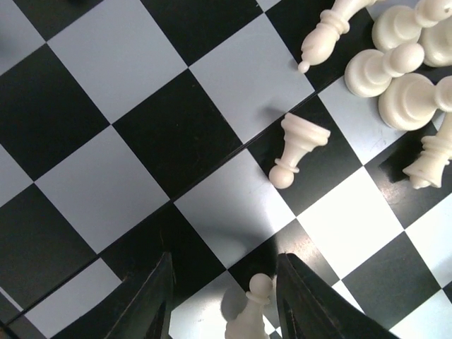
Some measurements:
Which way should the end effector shift to line up with the white pawn at (304, 135), left or right? Answer in a sentence.

Pretty sure it's right.

How far left/right, up/down and in/out from the fingertips is the cream-white pawn at (247, 326)? (Unit: centimeters) Answer in a sentence.

It's 0.8 centimeters right, 1.6 centimeters down and 0.9 centimeters back.

Give the along-axis distance from the fingertip plane to the white pawn at (304, 135). (Unit: centimeters) Answer in a sentence.

It's 1.0 centimeters.

